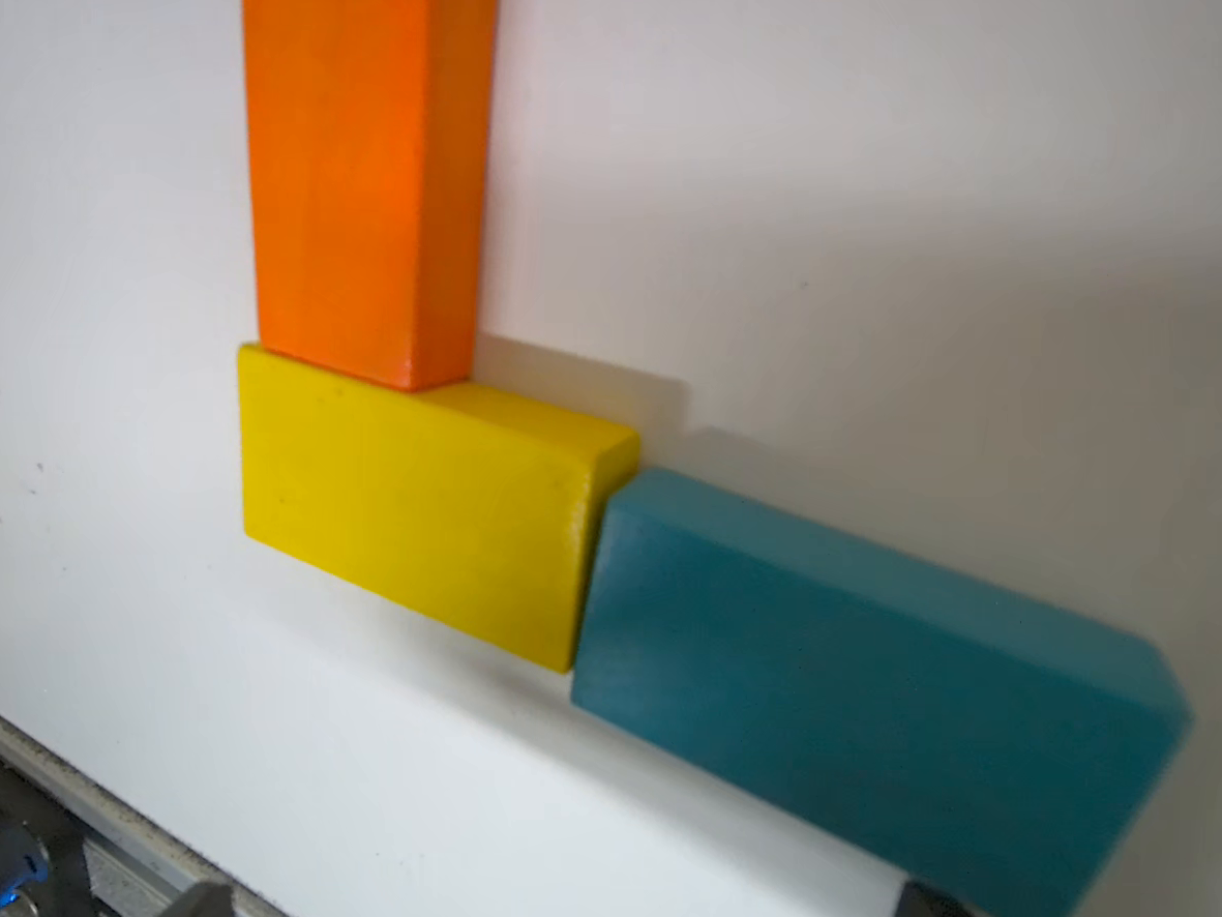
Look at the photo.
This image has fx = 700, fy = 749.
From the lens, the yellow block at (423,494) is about 0.096 m away.
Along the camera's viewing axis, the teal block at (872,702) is 0.076 m out.
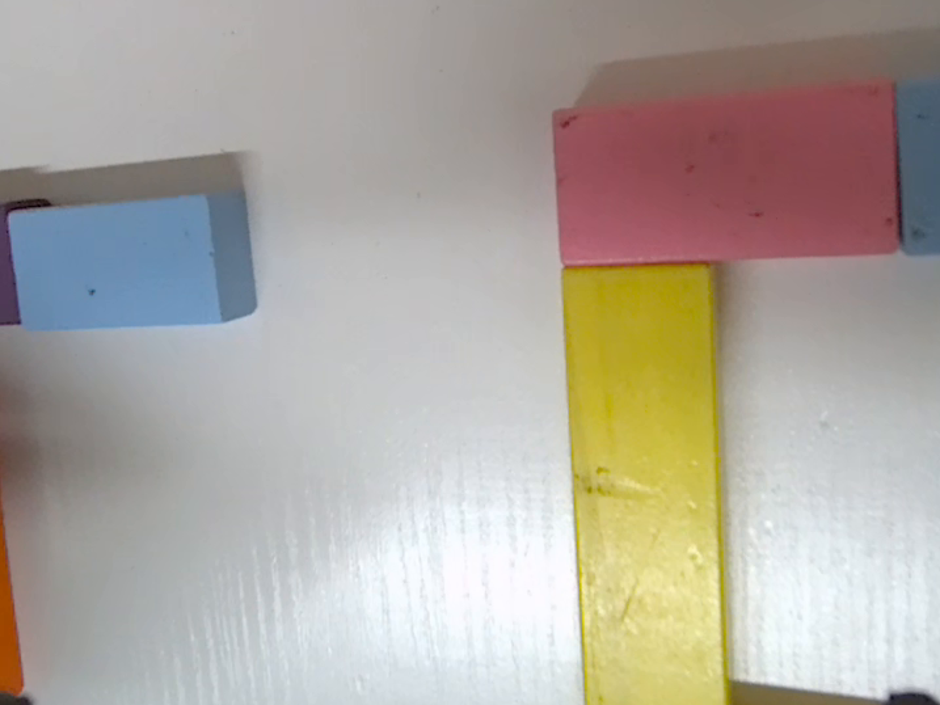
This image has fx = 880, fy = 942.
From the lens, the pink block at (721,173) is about 0.162 m away.
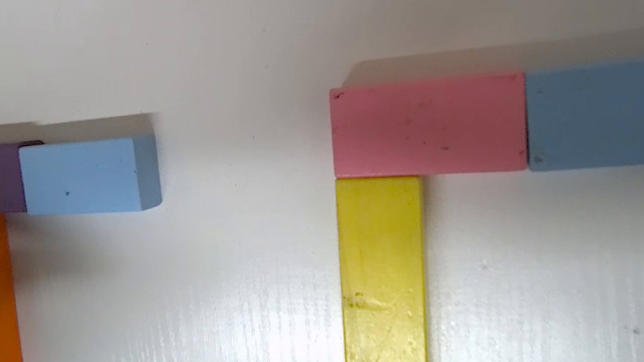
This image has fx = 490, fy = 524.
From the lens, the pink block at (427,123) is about 0.157 m away.
